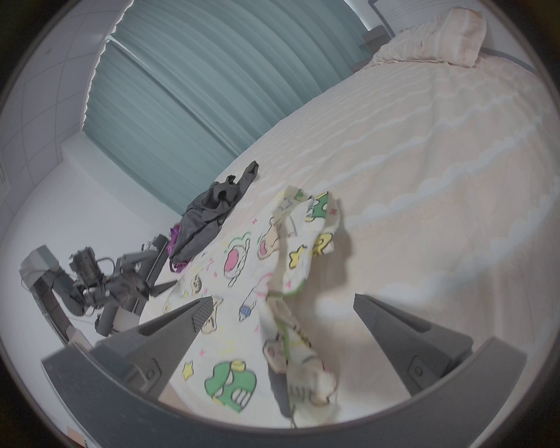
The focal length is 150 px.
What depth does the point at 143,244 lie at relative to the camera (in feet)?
6.027

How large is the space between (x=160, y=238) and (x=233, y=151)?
167.9 cm

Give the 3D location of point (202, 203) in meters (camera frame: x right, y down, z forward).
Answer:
(-0.212, -0.058, 0.385)

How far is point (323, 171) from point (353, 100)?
34.4cm

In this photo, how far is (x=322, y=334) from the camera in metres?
0.096

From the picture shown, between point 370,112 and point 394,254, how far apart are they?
0.306m

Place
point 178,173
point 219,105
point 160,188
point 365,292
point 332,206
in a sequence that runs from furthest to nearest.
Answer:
point 160,188 → point 178,173 → point 219,105 → point 332,206 → point 365,292

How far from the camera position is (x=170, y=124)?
1.233m

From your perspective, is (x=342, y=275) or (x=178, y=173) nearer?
(x=342, y=275)

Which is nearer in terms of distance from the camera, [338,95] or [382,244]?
[382,244]

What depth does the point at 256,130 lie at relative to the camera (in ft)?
4.383

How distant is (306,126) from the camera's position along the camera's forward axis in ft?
1.480

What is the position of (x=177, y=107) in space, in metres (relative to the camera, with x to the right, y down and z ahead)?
(-1.045, -1.195, 1.109)

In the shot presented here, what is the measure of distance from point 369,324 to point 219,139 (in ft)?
5.781

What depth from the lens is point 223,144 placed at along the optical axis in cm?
142.9

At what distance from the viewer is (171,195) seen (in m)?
1.945

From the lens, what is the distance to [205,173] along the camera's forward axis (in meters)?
1.685

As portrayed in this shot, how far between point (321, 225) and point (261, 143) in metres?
0.882

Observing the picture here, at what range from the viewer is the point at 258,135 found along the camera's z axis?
4.505ft

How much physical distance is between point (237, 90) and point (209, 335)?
5.406 ft

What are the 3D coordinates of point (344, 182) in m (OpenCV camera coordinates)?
(0.082, -0.052, 0.177)

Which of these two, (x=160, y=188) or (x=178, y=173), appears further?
(x=160, y=188)

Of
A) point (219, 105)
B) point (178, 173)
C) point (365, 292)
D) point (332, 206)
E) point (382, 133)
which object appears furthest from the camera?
point (178, 173)
